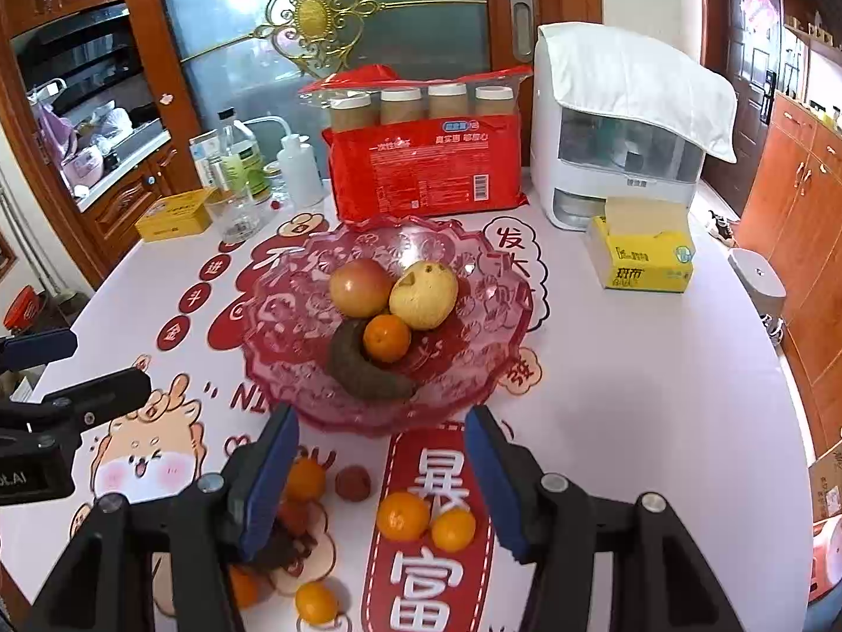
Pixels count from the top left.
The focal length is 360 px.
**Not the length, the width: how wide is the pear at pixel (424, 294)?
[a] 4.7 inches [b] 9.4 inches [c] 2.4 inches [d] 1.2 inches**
[c] 2.4 inches

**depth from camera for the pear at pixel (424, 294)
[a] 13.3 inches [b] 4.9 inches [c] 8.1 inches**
[a] 13.3 inches

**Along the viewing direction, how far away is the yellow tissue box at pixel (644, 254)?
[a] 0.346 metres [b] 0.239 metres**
[a] 0.346 metres

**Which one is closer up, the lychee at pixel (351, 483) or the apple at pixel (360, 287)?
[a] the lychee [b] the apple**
[a] the lychee

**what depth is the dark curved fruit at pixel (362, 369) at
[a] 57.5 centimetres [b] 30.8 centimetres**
[b] 30.8 centimetres

